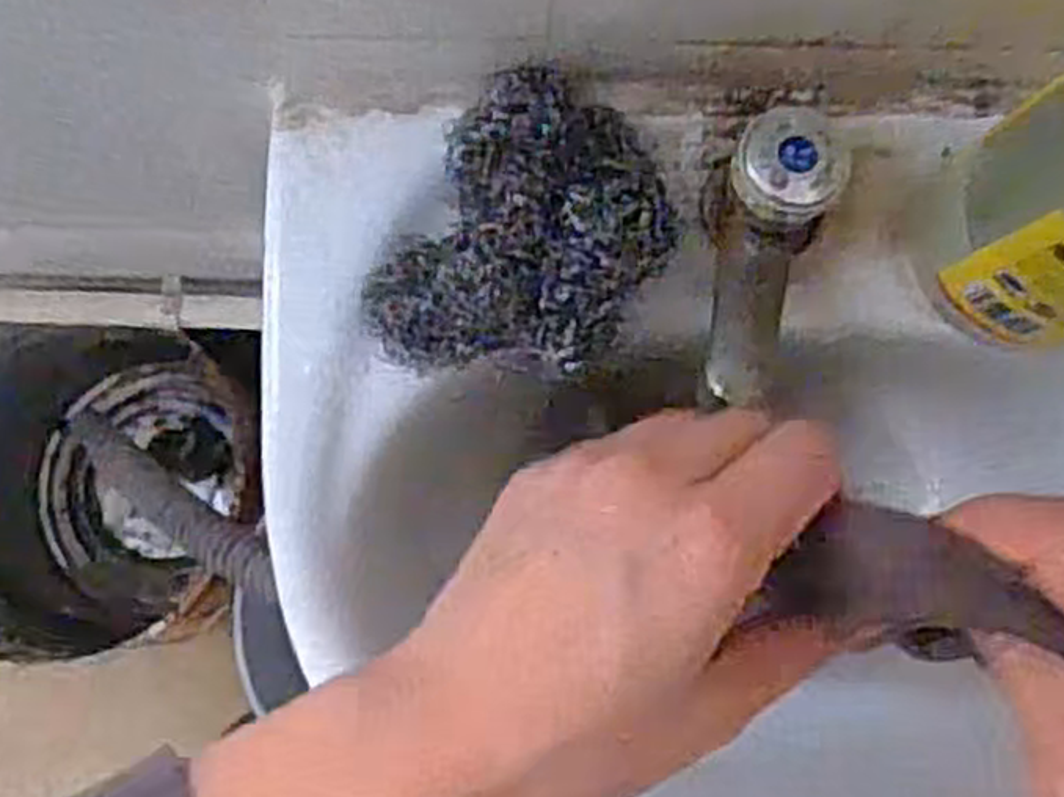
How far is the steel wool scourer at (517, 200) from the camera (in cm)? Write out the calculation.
Endpoints: (596, 102), (416, 369)
Actual size ≈ 12.2 cm
Size in pixels = √((596 − 416)² + (369 − 102)²) = 322 px
Focal length ≈ 1200 px
Depth = focal length × actual size / size in pixels = 1200 × 12.2 / 322 = 45.5 cm
